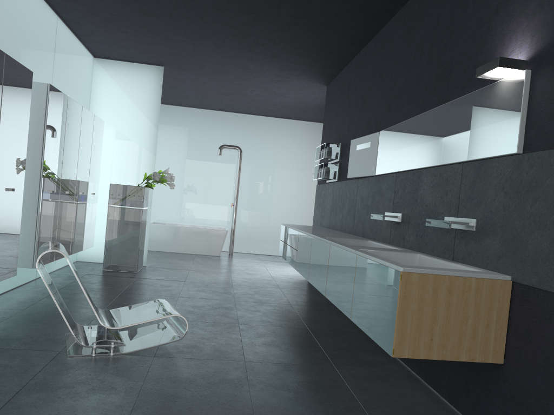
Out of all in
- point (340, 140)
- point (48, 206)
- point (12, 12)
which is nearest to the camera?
point (12, 12)

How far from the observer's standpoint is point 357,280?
3.77 meters

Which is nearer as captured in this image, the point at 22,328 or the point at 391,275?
the point at 391,275

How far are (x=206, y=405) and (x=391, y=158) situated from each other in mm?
3317

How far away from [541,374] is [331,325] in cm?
328

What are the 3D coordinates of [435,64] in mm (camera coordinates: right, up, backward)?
(1478, 1434, -4479)

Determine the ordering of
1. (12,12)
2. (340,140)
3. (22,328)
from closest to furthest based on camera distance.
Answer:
(22,328), (12,12), (340,140)

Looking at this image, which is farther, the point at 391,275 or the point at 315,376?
the point at 315,376

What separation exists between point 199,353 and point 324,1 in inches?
162

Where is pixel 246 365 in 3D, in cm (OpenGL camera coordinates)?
(-26, -126, -410)

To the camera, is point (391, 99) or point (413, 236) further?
point (391, 99)

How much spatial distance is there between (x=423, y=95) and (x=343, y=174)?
2.88m

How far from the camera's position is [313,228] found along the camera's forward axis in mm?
7566

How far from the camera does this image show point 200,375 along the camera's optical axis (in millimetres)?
3764

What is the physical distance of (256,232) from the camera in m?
13.1

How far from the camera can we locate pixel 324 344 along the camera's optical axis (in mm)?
4970

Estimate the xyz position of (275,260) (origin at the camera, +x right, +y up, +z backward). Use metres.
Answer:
(-0.03, -1.08, -12.07)

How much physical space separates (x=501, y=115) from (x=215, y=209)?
1024cm

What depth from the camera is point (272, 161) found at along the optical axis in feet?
43.0

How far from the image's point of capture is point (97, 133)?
7.99m

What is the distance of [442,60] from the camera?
4.34m

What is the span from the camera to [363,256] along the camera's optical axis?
369 centimetres

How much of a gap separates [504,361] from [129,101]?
783 cm
